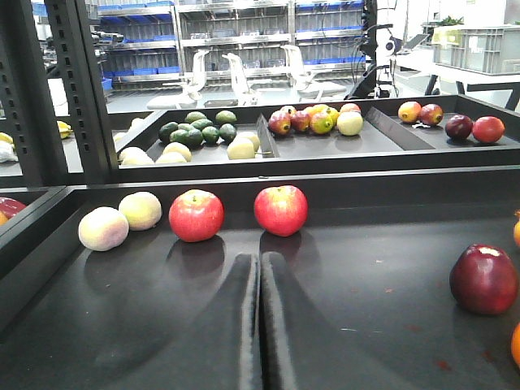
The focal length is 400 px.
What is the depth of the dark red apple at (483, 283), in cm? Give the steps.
Physical size ≈ 8.5 cm
Edges: (483, 244), (483, 314)
Size in the image = 314 - 244 = 70 px
Distance from the camera = focal length * physical size / size in the image = 400 * 8.5 / 70 = 48.6 cm
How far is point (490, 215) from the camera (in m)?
0.769
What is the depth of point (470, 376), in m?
0.425
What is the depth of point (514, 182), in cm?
81.0
